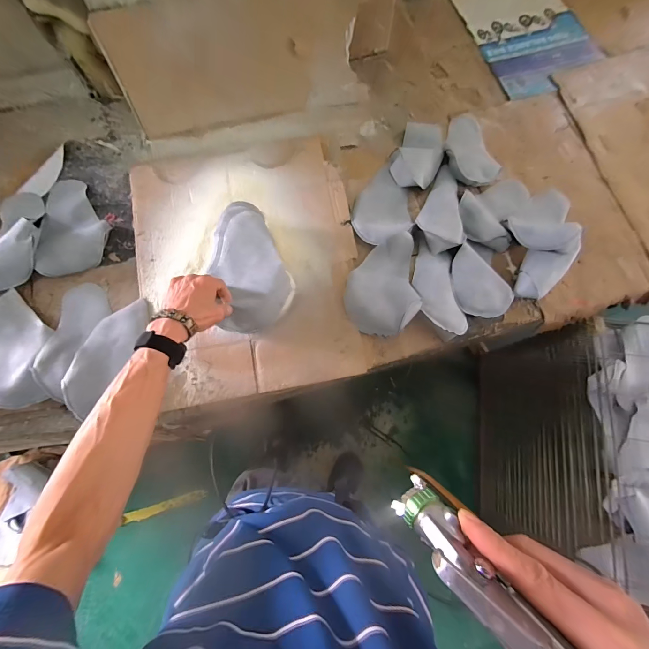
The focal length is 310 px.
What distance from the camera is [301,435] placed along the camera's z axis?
4.571 ft

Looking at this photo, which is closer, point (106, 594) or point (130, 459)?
point (130, 459)

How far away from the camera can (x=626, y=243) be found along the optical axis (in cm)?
83.5

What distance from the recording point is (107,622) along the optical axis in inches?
45.78

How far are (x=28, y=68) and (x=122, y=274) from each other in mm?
585

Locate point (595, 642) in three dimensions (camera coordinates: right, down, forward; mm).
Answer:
(140, 163, 161)

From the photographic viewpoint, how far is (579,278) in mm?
851

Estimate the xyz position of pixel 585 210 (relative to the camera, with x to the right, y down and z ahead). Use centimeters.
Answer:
(72.3, -31.6, 86.4)

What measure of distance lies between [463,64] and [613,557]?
1426 millimetres

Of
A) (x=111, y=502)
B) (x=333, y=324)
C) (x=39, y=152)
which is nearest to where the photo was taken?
(x=111, y=502)

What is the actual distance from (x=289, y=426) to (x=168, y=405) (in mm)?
776

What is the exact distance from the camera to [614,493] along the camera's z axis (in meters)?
0.723

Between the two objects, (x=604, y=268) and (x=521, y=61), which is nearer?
(x=604, y=268)

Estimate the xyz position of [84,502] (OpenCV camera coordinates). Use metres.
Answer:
(-0.230, 0.171, 0.300)

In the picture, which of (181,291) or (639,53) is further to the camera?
(639,53)

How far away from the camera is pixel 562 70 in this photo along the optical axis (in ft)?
3.329

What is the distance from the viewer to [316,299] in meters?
0.723

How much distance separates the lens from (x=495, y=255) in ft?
2.729

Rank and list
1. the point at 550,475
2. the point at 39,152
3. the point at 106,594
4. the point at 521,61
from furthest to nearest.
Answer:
1. the point at 106,594
2. the point at 521,61
3. the point at 550,475
4. the point at 39,152

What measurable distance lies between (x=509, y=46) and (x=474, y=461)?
1593 millimetres

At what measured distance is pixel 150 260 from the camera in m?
0.747

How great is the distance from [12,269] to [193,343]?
1.377 feet

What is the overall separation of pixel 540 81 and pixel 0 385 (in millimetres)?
1667
